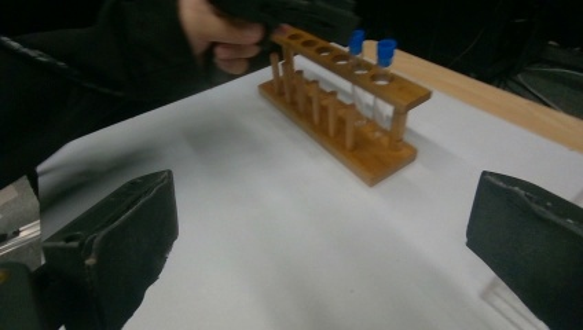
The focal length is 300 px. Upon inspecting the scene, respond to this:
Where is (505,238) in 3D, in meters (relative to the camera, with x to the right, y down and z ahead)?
(0.054, 0.019, 0.075)

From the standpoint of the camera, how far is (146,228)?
0.07m

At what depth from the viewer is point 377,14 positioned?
1.45 meters

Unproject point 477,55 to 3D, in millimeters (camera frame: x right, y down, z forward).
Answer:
(854, -498, 1356)

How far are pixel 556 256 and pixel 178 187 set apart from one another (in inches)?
12.68

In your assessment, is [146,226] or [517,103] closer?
[146,226]

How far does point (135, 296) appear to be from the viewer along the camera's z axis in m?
0.07

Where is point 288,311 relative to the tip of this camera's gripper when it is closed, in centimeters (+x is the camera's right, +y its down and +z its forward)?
(-1.1, 10.4, 11.2)

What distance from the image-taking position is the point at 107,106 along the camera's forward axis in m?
0.29

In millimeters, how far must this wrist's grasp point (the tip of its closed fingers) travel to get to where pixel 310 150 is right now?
244

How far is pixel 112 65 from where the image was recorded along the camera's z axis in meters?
0.27

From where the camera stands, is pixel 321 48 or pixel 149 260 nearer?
pixel 149 260

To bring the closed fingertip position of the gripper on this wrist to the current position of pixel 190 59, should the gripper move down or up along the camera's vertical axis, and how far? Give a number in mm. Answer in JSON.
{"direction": "up", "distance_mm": 107}

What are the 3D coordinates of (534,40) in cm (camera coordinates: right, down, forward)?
(104.5, -53.3, 127.5)

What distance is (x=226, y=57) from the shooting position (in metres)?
0.28

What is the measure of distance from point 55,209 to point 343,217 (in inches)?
12.11

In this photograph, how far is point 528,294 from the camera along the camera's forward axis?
70 mm

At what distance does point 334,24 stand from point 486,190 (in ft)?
0.65

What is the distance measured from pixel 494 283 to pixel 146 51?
34.6 cm

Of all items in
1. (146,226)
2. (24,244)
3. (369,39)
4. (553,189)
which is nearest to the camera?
(146,226)

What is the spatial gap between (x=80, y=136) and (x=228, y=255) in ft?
1.03

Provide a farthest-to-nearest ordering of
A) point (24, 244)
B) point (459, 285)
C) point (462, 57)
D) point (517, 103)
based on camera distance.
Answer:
point (462, 57), point (24, 244), point (517, 103), point (459, 285)

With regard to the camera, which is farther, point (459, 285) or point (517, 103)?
point (517, 103)

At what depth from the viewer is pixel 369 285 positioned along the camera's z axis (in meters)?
0.23

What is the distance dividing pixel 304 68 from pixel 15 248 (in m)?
1.31

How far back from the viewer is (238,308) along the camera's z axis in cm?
23.0

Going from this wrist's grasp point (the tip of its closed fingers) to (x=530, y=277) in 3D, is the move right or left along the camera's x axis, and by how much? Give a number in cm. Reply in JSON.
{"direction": "right", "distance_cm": 4.7}
